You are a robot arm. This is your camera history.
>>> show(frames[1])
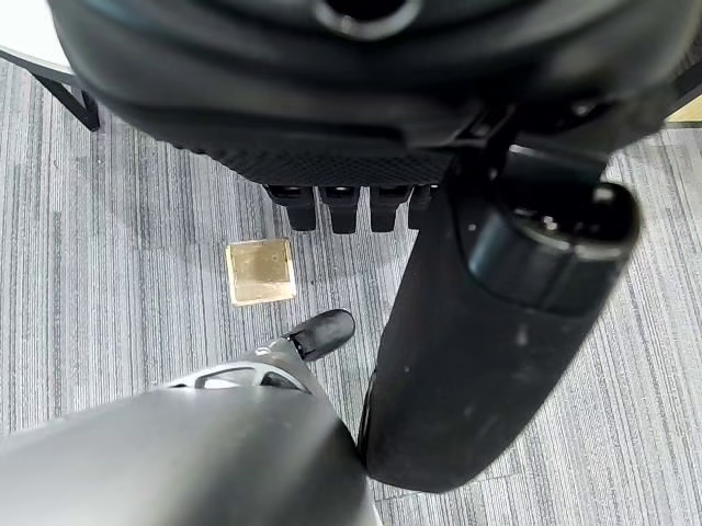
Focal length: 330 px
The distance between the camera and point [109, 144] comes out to 639 mm.
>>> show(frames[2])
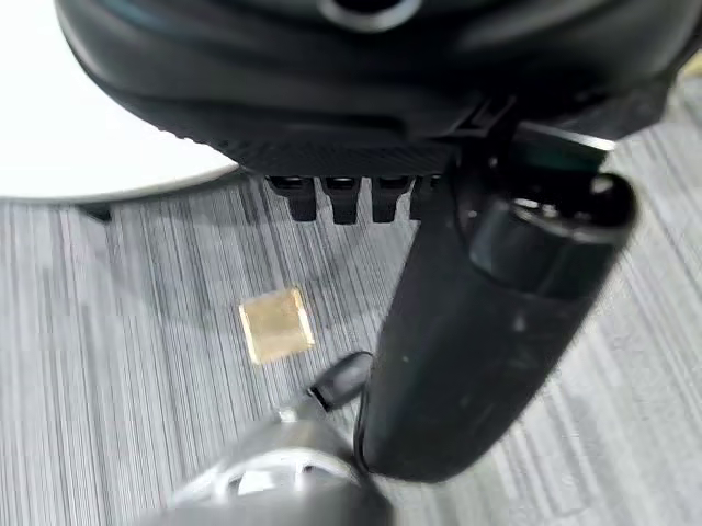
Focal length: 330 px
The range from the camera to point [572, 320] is 48 mm.
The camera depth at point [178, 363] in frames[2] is 612 mm.
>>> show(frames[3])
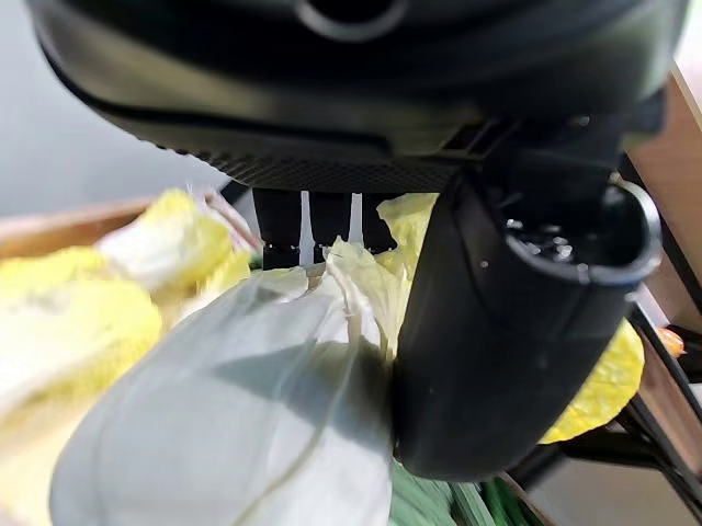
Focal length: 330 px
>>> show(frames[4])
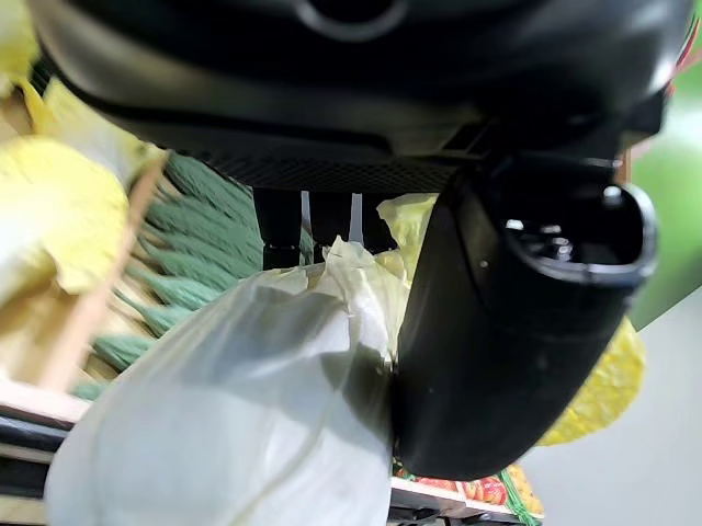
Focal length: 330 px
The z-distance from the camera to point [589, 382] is 112 mm.
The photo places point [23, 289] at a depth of 222 mm.
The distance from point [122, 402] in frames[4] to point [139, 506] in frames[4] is 24 mm.
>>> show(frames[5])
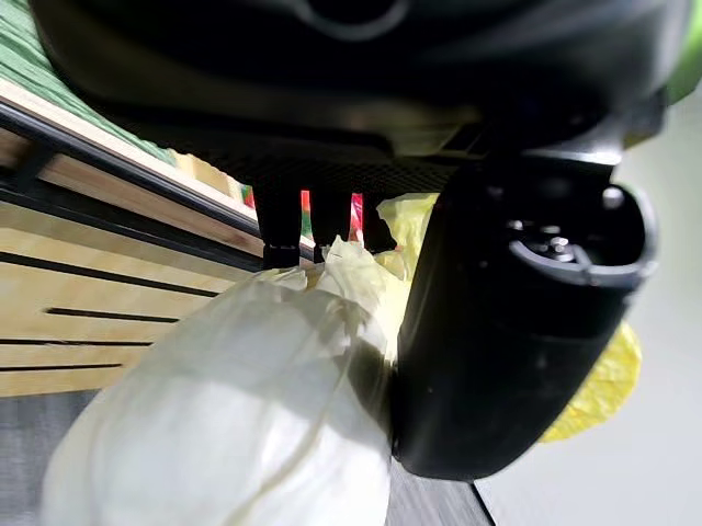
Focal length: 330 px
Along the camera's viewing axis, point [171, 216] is 347 mm out.
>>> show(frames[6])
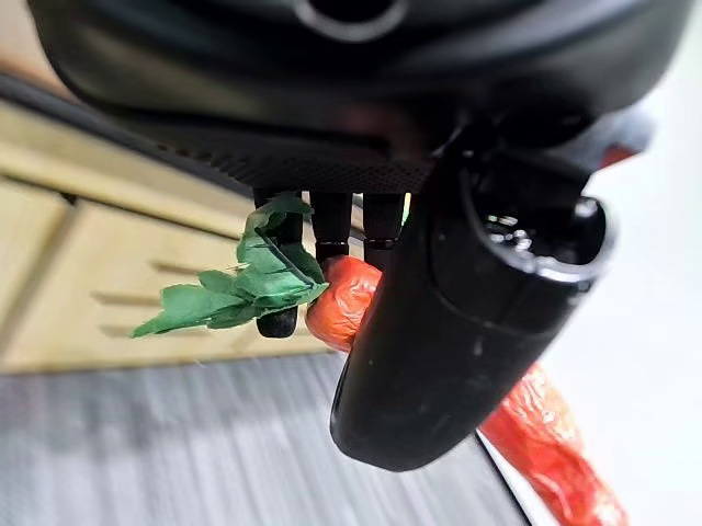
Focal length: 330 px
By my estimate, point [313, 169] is 78 mm from the camera.
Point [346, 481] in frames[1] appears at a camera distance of 88 mm.
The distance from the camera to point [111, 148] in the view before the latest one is 268 mm.
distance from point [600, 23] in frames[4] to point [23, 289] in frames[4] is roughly 320 mm
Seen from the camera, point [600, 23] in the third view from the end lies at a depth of 37 mm.
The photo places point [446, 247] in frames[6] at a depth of 57 mm.
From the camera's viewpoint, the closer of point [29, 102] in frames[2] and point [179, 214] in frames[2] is point [29, 102] in frames[2].
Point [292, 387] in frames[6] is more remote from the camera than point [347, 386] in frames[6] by 976 mm.
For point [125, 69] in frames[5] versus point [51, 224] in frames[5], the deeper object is point [51, 224] in frames[5].
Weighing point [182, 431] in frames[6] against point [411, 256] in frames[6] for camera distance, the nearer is point [411, 256] in frames[6].
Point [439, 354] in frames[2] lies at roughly 58 mm from the camera.
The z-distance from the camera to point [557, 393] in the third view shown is 56 mm.
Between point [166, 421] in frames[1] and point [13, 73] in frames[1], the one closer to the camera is point [166, 421] in frames[1].
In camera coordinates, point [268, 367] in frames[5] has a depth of 80 mm.
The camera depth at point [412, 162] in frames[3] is 63 mm.
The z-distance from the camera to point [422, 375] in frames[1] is 62 mm.
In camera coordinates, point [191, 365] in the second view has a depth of 610 mm.
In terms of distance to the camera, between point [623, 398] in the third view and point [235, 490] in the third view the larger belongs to point [623, 398] in the third view.
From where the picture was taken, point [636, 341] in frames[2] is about 586 mm away.
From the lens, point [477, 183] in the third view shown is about 51 mm away.
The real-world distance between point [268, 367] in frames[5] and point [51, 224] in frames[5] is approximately 359 mm.
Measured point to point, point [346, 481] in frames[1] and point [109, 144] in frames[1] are 798 mm apart.
